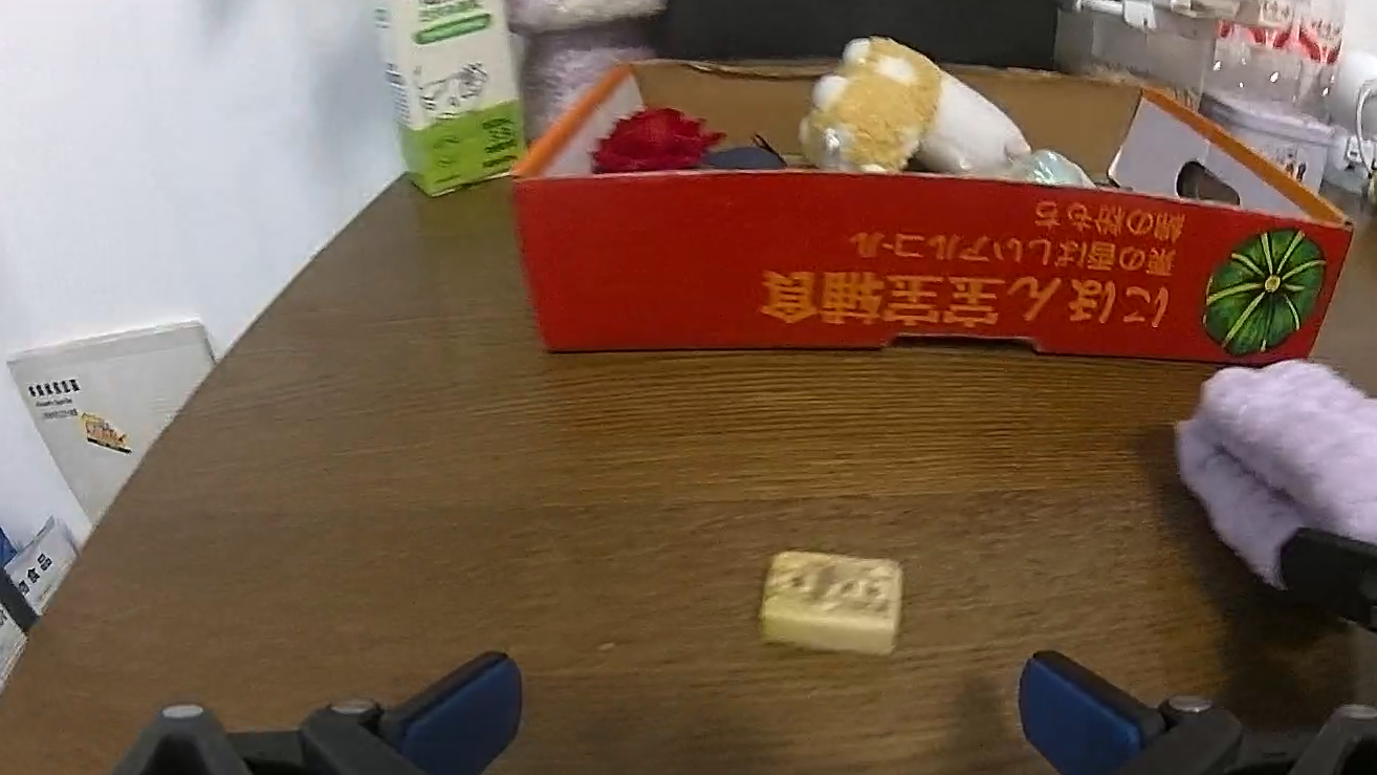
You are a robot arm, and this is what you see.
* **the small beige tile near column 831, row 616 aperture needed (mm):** 33
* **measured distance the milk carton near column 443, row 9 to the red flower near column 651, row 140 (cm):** 20.8
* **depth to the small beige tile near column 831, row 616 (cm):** 17.8
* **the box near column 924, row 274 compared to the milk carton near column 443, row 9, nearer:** box
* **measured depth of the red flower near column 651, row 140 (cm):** 32.0
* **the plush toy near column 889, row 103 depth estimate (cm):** 36.1
